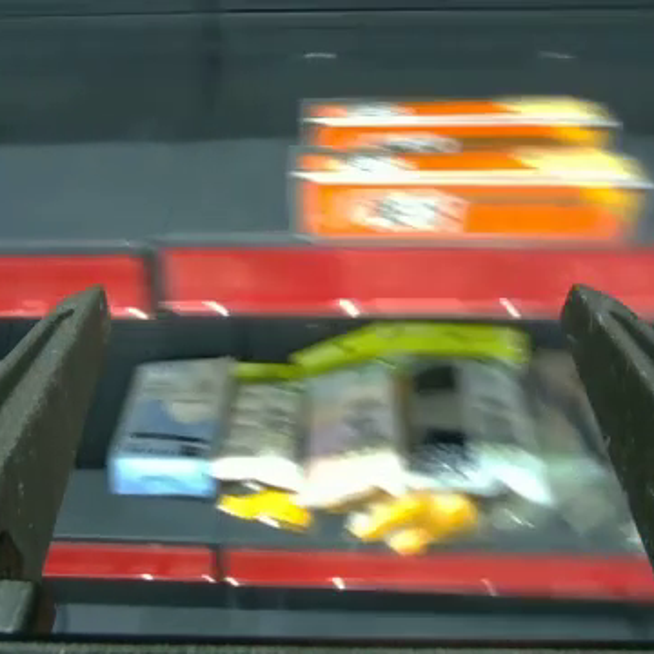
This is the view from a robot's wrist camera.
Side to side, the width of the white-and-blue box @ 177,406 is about 12.6 cm.
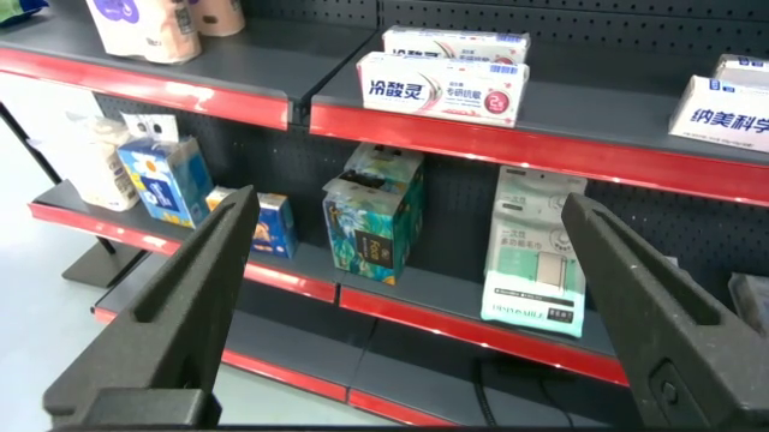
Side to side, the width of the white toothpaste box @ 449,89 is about 6.4 cm.
